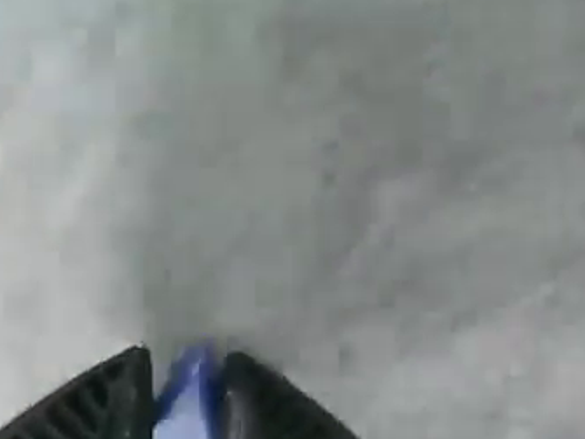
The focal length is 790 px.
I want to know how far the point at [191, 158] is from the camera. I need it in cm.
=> around 11.4 cm
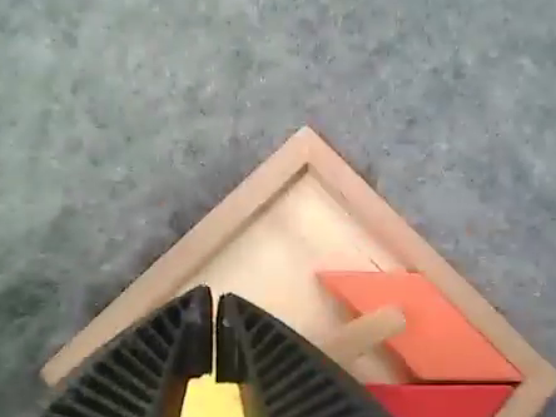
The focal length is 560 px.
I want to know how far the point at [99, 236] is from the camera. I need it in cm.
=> around 19.3 cm
